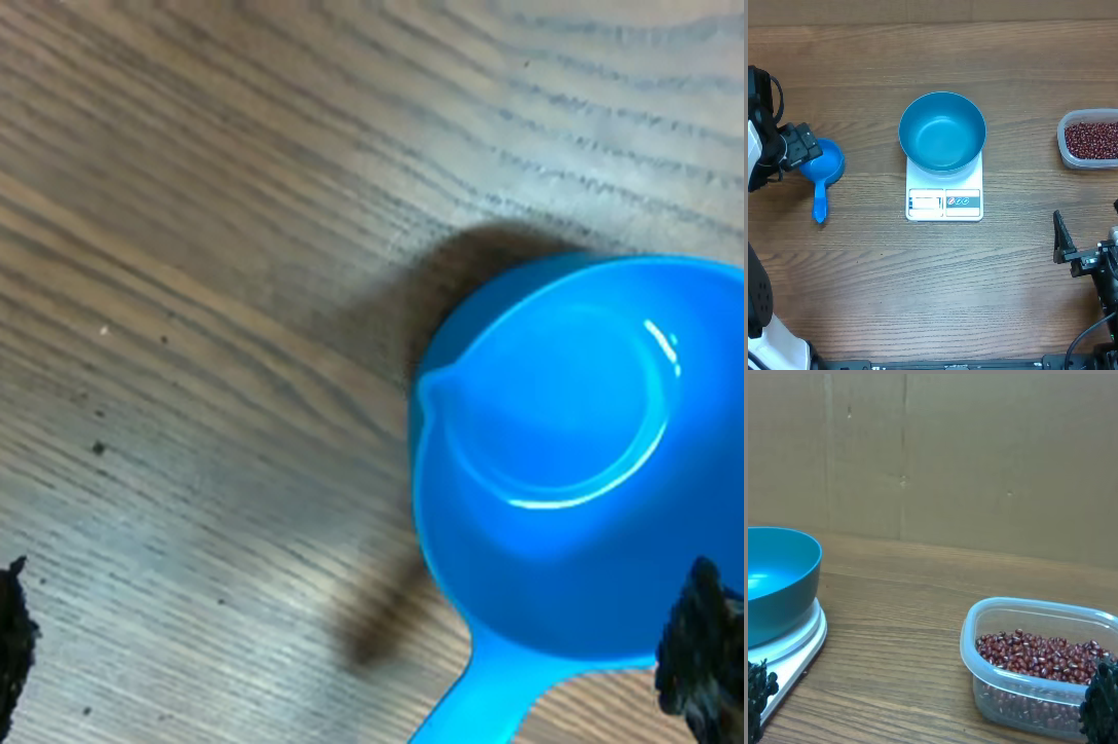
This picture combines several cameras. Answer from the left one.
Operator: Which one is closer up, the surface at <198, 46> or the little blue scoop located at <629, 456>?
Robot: the surface at <198, 46>
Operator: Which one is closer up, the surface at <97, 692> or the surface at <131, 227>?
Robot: the surface at <131, 227>
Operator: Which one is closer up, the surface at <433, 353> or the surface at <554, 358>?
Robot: the surface at <433, 353>
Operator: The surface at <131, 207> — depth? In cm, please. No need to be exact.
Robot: 16 cm
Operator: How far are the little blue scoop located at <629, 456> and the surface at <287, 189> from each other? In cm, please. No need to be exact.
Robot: 11 cm
